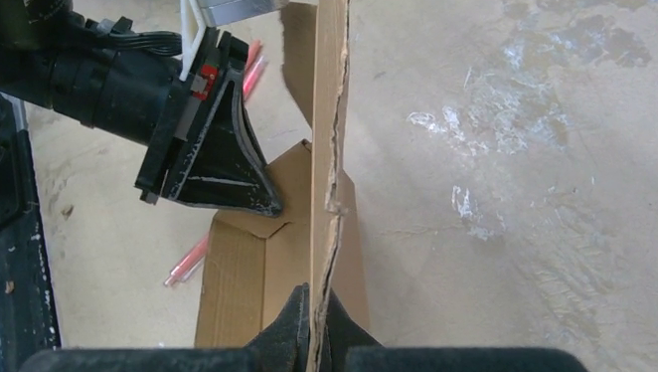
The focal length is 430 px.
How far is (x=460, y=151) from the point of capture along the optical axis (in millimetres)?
328

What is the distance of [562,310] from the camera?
0.859 ft

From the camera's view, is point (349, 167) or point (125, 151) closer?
point (349, 167)

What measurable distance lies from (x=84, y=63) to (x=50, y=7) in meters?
0.04

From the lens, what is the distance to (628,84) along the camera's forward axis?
0.31 meters

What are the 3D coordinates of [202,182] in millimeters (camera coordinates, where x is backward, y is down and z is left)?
(-277, -2, 82)

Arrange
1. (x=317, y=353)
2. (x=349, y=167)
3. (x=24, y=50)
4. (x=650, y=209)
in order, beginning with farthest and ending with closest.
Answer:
(x=349, y=167) > (x=650, y=209) > (x=24, y=50) > (x=317, y=353)

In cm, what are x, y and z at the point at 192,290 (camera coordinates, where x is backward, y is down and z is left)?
(-35.4, 8.8, 11.4)

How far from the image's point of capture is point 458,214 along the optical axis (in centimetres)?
30.8

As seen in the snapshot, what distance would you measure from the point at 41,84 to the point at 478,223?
0.28m

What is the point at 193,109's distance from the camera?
0.24 metres

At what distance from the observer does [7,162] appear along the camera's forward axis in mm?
499

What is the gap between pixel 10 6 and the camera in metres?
0.18

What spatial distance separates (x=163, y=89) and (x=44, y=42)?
0.06 metres

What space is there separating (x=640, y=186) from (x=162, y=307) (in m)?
0.36

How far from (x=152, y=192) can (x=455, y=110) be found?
0.23m

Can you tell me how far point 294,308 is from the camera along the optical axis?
113 millimetres

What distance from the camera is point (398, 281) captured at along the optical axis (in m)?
0.30

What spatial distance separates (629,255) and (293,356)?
0.867 feet

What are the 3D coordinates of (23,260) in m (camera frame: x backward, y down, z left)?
(-0.434, 0.077, 0.317)

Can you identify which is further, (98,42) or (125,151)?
(125,151)

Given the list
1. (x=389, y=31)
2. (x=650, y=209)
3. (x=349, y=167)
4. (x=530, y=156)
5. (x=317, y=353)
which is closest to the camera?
(x=317, y=353)

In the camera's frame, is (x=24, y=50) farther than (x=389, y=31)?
No
